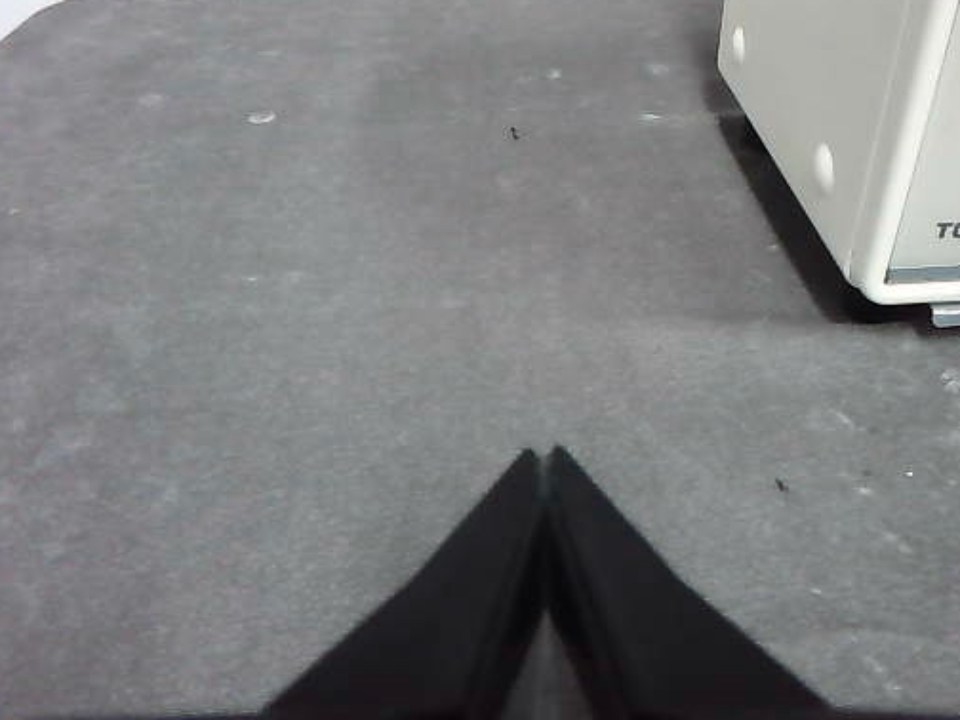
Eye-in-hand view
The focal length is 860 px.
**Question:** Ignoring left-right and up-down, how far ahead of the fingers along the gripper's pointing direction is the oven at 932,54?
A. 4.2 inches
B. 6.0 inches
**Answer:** B

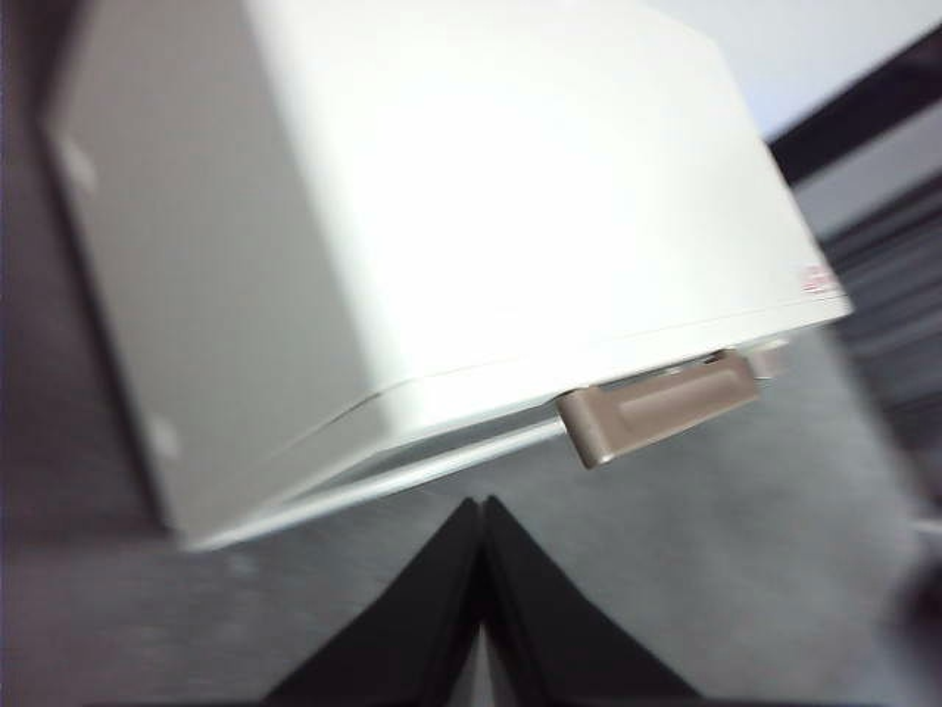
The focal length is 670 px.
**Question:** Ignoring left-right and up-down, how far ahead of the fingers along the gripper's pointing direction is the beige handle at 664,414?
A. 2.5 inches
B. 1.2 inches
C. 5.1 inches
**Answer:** C

